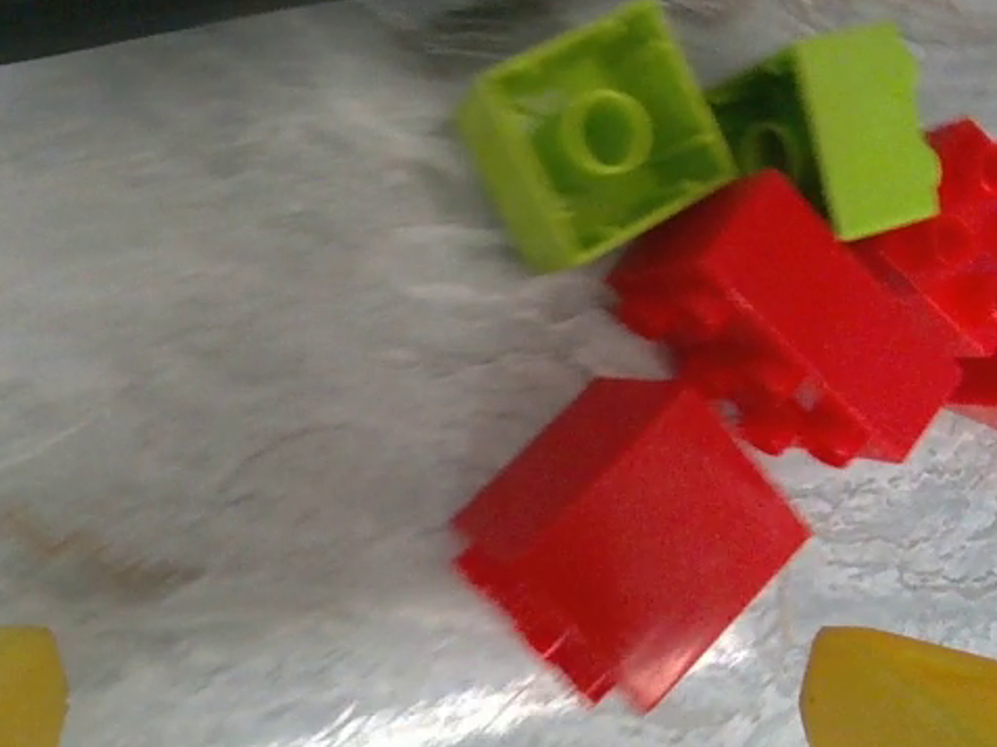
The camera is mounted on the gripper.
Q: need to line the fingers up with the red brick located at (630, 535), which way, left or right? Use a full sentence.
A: Relative to my fingers, the red brick located at (630, 535) is on my right.
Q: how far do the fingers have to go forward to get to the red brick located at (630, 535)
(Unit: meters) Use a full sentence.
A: Projected onto the approach axis, the distance from the fingertips to the red brick located at (630, 535) comes to 0.026m.
